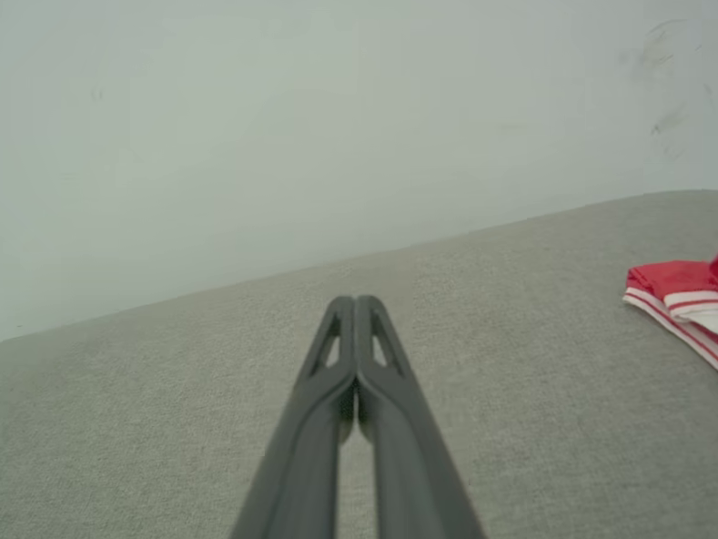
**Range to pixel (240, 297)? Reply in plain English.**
The distance between the lens and pixel (240, 297) is 477 mm.

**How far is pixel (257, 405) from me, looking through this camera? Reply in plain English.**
Pixel (257, 405) appears at a camera distance of 301 mm.

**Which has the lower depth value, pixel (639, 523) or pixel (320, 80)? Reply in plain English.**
The nearer to the camera, of pixel (639, 523) and pixel (320, 80), is pixel (639, 523).

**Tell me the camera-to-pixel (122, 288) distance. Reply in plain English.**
Seen from the camera, pixel (122, 288) lies at a depth of 766 mm.

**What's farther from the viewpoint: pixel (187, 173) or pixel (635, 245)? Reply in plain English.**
Between pixel (635, 245) and pixel (187, 173), the one that lies farther from the camera is pixel (187, 173).

